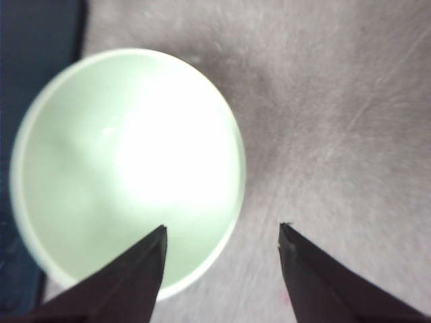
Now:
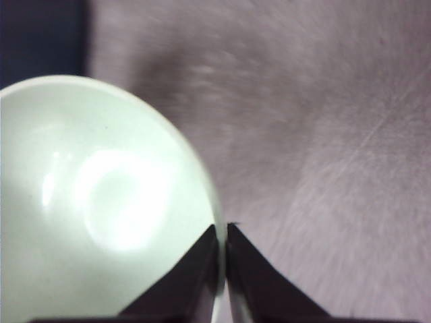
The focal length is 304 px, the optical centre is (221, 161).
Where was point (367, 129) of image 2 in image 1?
[353, 113]
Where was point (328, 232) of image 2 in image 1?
[317, 220]
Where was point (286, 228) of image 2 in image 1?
[273, 216]
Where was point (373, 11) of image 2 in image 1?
[353, 1]
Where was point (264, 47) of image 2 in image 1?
[250, 37]
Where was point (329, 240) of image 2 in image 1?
[318, 228]
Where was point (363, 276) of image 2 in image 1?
[356, 268]
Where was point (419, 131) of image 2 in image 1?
[405, 112]
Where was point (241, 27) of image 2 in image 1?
[228, 20]
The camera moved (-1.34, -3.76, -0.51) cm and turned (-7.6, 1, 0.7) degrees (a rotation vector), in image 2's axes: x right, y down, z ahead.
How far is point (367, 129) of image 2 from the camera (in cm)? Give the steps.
Match in image 1: (353, 113)
Lens distortion: small
With the camera's turn undone = (353, 113) rotated by (7.6, -1, -0.7) degrees = (350, 69)
Shift in y = 69 - 129 = -60 px
Pixels from centre = 69 - 161 = -92 px
Depth = (focal length * move down - pixels from centre * move ahead) / shift = (304 * (-3.76) - (-92) * (-0.51)) / (-60) = (-1143.04 - 46.92) / (-60) = -1189.96 / (-60) = 19.8 cm
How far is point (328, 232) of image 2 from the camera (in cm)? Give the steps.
Match in image 1: (317, 220)
Lens distortion: small
With the camera's turn undone = (317, 220) rotated by (7.6, -1, -0.7) degrees = (310, 178)
Shift in y = 178 - 232 = -54 px
Pixels from centre = 178 - 161 = 17 px
Depth = (focal length * move down - pixels from centre * move ahead) / shift = (304 * (-3.76) - 17 * (-0.51)) / (-54) = (-1143.04 - (-8.67)) / (-54) = -1134.37 / (-54) = 21.0 cm
